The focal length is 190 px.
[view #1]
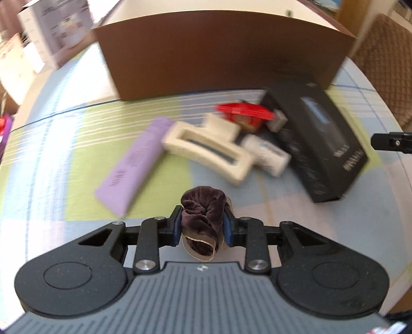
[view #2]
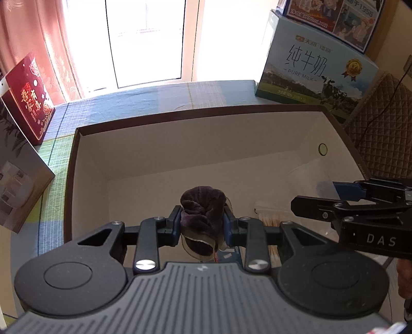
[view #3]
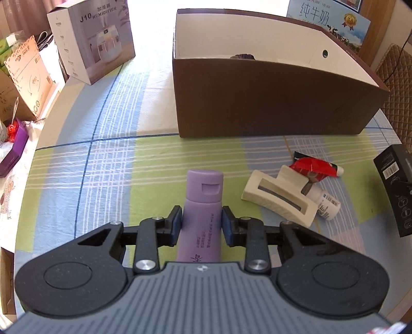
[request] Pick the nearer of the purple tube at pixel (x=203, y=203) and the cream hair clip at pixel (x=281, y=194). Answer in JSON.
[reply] {"answer": "purple tube"}
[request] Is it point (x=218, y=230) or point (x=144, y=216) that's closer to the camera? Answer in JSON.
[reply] {"answer": "point (x=218, y=230)"}
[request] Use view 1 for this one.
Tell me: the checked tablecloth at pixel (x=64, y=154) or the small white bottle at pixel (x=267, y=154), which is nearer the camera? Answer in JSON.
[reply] {"answer": "small white bottle"}
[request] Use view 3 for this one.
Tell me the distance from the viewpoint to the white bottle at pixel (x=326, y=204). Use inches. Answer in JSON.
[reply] {"answer_in": 7.3}
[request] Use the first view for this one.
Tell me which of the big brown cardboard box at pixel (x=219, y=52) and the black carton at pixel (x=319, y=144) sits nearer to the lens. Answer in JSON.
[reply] {"answer": "black carton"}
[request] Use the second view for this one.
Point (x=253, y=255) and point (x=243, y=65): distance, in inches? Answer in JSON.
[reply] {"answer_in": 66.2}
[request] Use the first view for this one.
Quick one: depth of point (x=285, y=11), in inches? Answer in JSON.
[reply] {"answer_in": 11.9}
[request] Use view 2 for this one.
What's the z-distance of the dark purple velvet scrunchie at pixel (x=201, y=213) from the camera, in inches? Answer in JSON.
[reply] {"answer_in": 5.3}
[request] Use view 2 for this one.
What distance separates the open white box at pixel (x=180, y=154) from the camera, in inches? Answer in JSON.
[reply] {"answer_in": 10.2}
